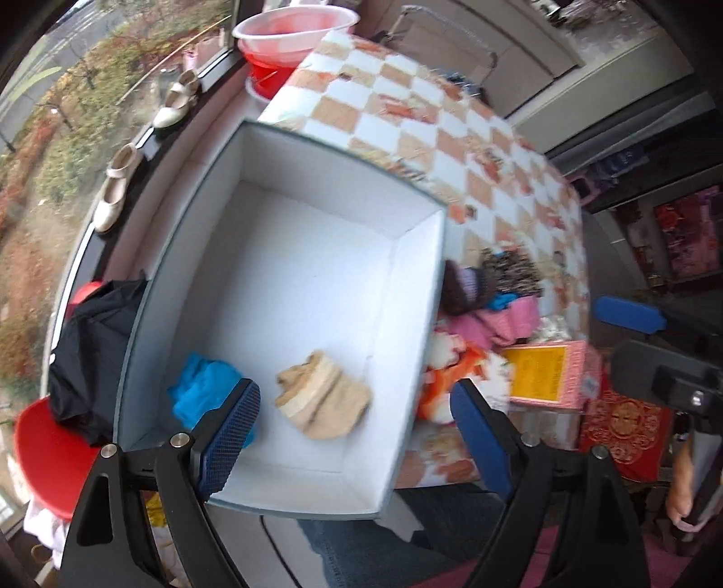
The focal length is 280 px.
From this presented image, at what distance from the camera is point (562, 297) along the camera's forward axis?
0.465 metres

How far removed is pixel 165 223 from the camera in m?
0.704

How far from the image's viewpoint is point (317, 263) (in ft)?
0.942

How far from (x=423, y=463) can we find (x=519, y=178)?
0.563 metres

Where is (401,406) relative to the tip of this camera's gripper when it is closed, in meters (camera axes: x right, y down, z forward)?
(0.037, 0.042, 0.078)

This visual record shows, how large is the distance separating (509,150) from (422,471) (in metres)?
0.629

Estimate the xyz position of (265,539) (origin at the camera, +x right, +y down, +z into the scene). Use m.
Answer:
(-0.314, 0.807, 0.686)

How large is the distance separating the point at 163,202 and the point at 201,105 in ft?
1.164

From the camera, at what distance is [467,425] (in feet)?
0.301

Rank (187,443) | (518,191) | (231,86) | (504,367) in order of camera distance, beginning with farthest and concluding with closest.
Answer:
(231,86) → (518,191) → (504,367) → (187,443)

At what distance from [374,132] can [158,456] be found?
0.422 metres

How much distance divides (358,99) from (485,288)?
341mm

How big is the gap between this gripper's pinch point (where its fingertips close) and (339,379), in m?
0.117

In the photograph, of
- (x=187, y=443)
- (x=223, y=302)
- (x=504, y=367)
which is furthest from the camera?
(x=504, y=367)

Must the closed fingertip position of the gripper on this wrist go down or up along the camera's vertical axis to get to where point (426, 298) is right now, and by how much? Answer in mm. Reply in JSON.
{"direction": "up", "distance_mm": 44}

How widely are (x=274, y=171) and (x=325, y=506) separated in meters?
0.306

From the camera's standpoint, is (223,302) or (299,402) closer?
(299,402)

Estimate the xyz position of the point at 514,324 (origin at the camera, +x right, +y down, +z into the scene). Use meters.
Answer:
(0.198, 0.019, 0.303)

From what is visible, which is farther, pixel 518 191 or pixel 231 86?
pixel 231 86

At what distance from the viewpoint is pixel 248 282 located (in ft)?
0.850

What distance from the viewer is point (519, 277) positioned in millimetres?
328

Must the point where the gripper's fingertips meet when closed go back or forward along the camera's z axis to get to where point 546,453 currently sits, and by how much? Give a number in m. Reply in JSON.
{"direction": "back", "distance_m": 0.071}

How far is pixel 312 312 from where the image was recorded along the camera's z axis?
0.913ft

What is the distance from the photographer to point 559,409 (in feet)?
0.810

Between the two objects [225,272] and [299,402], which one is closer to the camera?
[299,402]

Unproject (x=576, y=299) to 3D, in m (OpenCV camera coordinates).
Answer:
(0.513, -0.022, 0.491)

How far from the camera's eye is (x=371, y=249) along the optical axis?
0.313 metres
